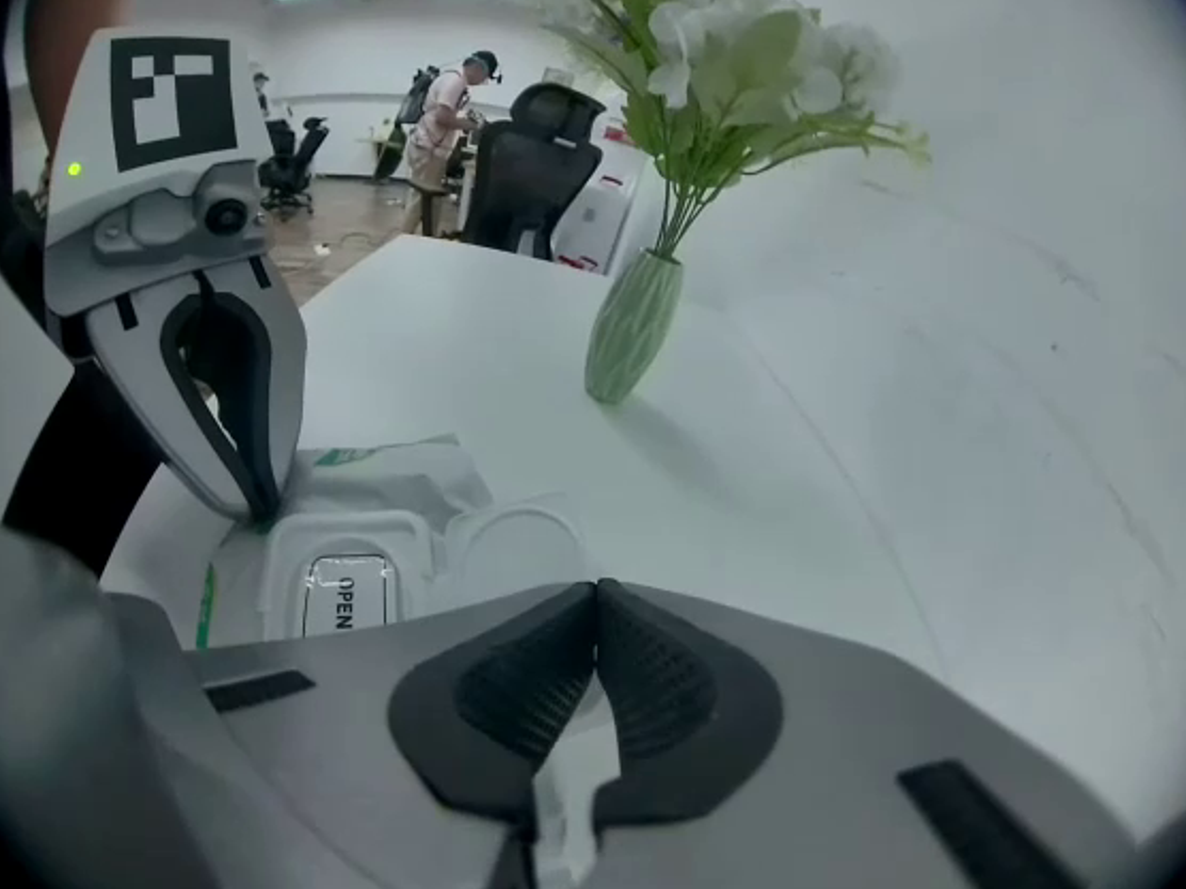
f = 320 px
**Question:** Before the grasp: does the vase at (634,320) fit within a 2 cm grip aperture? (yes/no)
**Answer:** No.

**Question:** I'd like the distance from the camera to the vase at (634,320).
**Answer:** 0.226 m.

